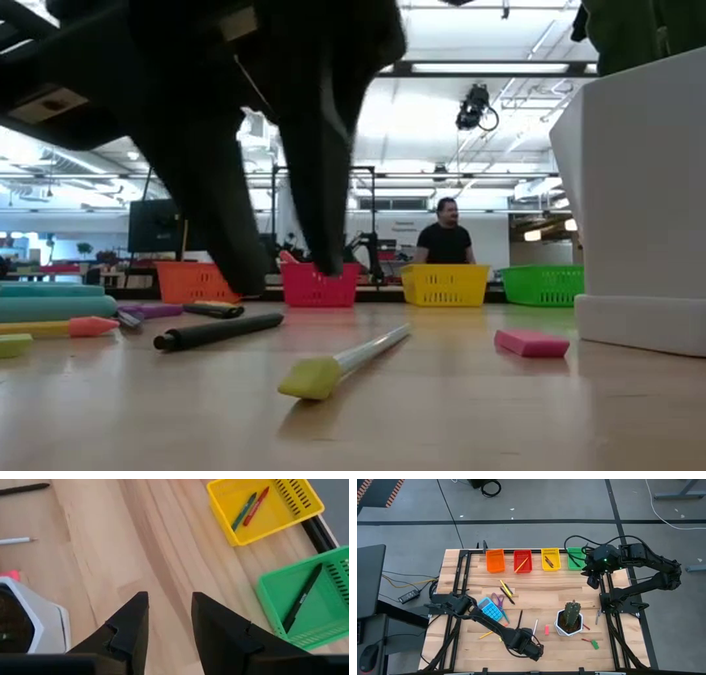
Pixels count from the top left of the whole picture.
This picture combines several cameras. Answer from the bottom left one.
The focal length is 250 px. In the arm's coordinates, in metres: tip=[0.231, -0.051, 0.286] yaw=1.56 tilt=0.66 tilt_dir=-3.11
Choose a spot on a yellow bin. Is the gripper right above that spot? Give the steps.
Yellow bin: pixel (224, 491)
Going straight down, the gripper lands at: (161, 626)
Offset right in the image ~ 0.110 m
Offset up in the image ~ 0.223 m
Image right, in the arm's axes = (cos(yaw), sin(yaw)) = (cos(1.56), sin(1.56)) = (0.011, 1.000)
Image up, in the arm's axes = (-sin(yaw), cos(yaw)) = (-1.000, 0.011)
Move = offset right * image right + offset up * image up = 0.110 * (0.011, 1.000) + 0.223 * (-1.000, 0.011) = (-0.222, 0.112) m
New position = tip + move = (0.231, -0.051) + (-0.222, 0.112) = (0.009, 0.061) m
Length of the move = sqrt((-0.222)**2 + 0.112**2) = 0.249 m
Lined up (within 0.02 m)? 0.249 >= 0.02, so no
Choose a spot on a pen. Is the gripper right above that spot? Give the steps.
Pen: pixel (301, 599)
Going straight down, the gripper lands at: (161, 626)
Offset right in the image ~ 0.223 m
Offset up in the image ~ 0.041 m
Image right, in the arm's axes = (cos(yaw), sin(yaw)) = (cos(1.56), sin(1.56)) = (0.011, 1.000)
Image up, in the arm's axes = (-sin(yaw), cos(yaw)) = (-1.000, 0.011)
Move = offset right * image right + offset up * image up = 0.223 * (0.011, 1.000) + 0.041 * (-1.000, 0.011) = (-0.039, 0.223) m
New position = tip + move = (0.231, -0.051) + (-0.039, 0.223) = (0.192, 0.172) m
Length of the move = sqrt((-0.039)**2 + 0.223**2) = 0.226 m
Lined up (within 0.02 m)? 0.226 >= 0.02, so no
